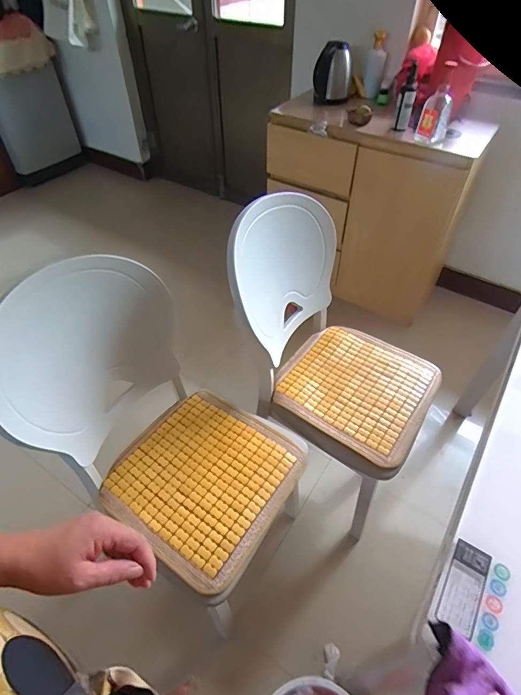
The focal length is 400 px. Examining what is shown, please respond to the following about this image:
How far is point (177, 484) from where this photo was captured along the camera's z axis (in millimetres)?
930

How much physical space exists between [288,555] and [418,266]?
1.229 metres

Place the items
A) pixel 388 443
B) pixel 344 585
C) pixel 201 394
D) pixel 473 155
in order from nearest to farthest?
pixel 388 443 < pixel 201 394 < pixel 344 585 < pixel 473 155

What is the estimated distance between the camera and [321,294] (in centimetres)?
117.7

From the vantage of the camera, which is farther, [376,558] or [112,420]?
[376,558]

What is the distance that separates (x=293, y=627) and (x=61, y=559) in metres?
1.081

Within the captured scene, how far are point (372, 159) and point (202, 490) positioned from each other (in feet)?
4.652

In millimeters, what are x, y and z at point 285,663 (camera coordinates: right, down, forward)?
(68, 868, 1098)

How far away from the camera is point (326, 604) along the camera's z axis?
1.199 m

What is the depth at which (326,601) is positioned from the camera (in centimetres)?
120.5

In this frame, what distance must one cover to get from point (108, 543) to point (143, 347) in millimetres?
611

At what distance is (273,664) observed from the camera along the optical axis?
1.095 m

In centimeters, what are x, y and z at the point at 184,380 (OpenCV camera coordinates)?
(-34.2, 15.1, 180.5)

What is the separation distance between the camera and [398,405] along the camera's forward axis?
109.3cm

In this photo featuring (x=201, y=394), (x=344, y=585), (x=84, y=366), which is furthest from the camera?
(x=344, y=585)

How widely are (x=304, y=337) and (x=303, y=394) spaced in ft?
0.740

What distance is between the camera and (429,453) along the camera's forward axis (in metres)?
1.575

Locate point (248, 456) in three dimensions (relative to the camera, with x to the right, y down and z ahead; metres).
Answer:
(-0.029, 0.267, 0.976)

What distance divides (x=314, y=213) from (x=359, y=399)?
51.8 cm

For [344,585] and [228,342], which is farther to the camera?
[228,342]

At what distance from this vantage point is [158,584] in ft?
3.789

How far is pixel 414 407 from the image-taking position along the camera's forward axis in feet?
3.573

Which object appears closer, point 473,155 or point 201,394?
point 201,394
